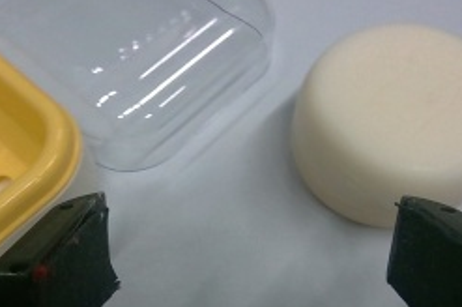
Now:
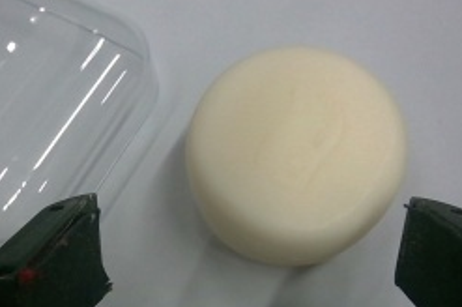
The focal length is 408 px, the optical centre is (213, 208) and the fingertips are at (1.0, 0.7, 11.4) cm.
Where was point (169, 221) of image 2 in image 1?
[265, 165]
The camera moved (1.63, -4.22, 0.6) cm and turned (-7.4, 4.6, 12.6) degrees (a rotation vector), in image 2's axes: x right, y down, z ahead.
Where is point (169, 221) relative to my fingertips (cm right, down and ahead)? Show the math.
Match in image 1: (265, 165)
Lens distortion: small
Corrected for the turn = (265, 165) rotated by (7.4, -4.6, -12.6) degrees = (216, 105)
Parallax in y = 105 − 221 = -116 px
Pixels from centre = 105 − 208 = -103 px
Depth = (focal length × move down − pixels from centre × move ahead) ÷ parallax = (408 × (-4.22) − (-103) × 0.6) ÷ (-116) = (-1721.76 − (-61.8)) ÷ (-116) = -1659.96 ÷ (-116) = 14.3 cm
Right of the camera = (x − centre x) × depth ÷ focal length = (169 − 213) × 14.3 ÷ 408 = -1.5 cm
Down from the camera = (y − centre y) × depth ÷ focal length = (221 − 208) × 14.3 ÷ 408 = 0.5 cm
Offset = (right, down, depth) − fingertips = (-1.5, 0.5, 14.3) − (1.0, 0.7, 11.4) = (-2.5, -0.2, 2.9) cm
Is that point where the fingertips would close? no
